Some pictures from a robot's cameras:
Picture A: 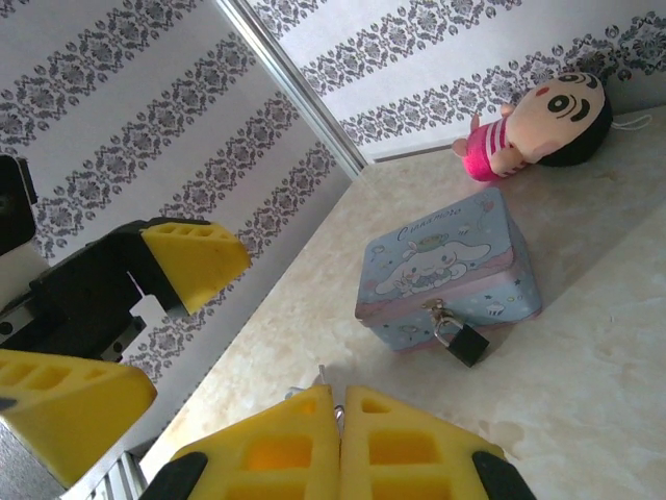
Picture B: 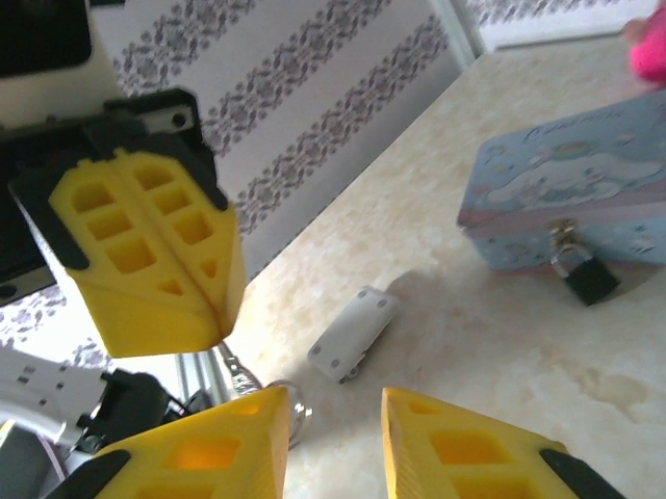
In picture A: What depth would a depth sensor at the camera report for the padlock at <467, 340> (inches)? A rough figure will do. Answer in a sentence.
It's roughly 15 inches from the lens.
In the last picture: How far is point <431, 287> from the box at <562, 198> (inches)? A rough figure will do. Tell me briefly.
Estimated: 7 inches.
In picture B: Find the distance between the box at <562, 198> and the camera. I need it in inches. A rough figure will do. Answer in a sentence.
It's 13 inches away.
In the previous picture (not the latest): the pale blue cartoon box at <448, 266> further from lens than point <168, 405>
No
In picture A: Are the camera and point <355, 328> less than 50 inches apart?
Yes
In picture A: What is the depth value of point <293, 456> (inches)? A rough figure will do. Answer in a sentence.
I'd estimate 3 inches.
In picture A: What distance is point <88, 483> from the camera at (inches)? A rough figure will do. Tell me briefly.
About 27 inches.
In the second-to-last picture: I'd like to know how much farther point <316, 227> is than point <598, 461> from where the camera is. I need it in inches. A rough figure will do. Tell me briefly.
Something like 25 inches.
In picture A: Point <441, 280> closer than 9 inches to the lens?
No
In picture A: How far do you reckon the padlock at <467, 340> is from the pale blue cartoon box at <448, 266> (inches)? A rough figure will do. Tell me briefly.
Close to 3 inches.
